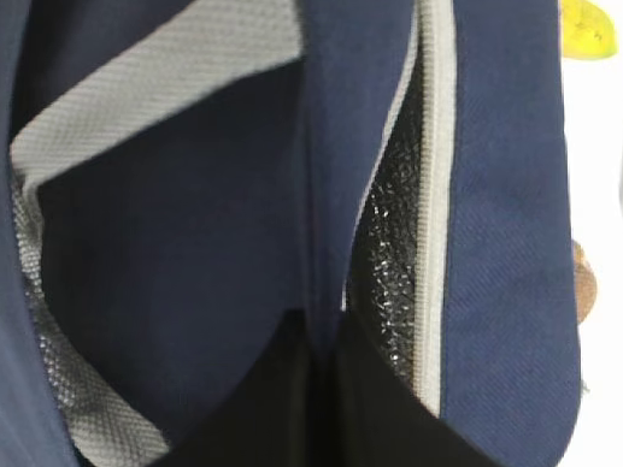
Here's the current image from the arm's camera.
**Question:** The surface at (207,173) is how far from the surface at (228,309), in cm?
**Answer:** roughly 2.8 cm

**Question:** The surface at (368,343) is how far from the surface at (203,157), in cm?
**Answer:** roughly 4.7 cm

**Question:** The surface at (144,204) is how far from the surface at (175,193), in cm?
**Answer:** roughly 0.8 cm

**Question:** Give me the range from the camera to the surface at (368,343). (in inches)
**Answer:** Approximately 4.1 in.

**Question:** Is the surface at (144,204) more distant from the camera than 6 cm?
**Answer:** Yes.

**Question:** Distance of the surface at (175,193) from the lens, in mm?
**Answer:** 118 mm, roughly.

